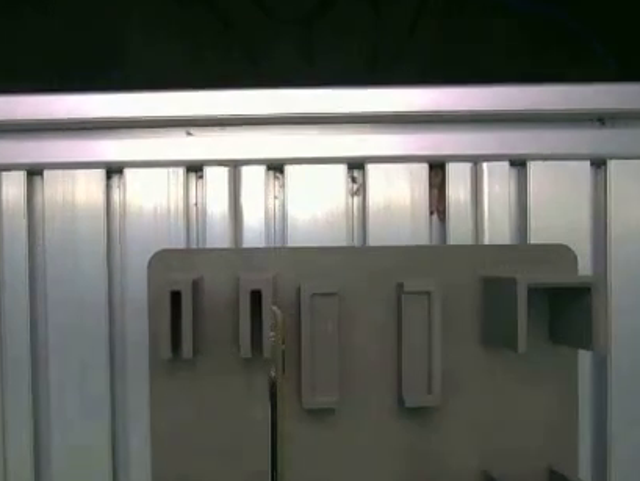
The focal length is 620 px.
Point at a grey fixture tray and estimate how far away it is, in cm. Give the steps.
Location: (427, 398)
Edge pixels: (152, 422), (576, 422)
Size in pixels = 576 - 152 = 424 px
Real size ≈ 20.5 cm
Distance from the camera = focal length · real size / size in pixels = 620 · 20.5 / 424 = 30.0 cm
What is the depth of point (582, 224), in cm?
30.3
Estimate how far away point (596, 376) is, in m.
0.305
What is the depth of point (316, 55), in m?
1.119
